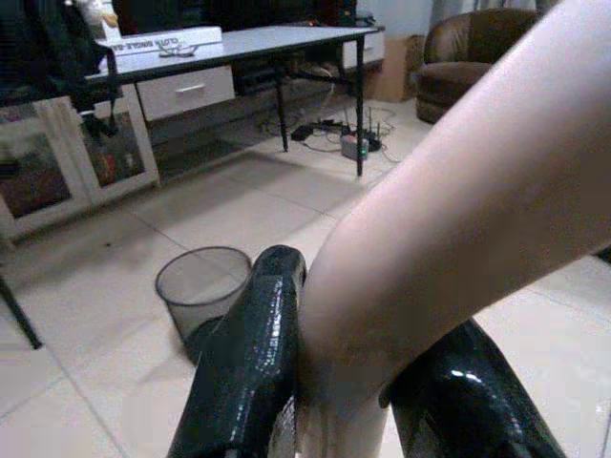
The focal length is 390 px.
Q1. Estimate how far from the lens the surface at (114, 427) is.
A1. about 34.1in

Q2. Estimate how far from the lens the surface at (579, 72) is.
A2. about 2.4in

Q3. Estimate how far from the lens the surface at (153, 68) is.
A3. about 40.4in

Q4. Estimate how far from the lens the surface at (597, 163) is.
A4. about 2.2in

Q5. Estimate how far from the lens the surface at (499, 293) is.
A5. about 2.6in

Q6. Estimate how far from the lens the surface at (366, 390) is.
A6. about 2.6in

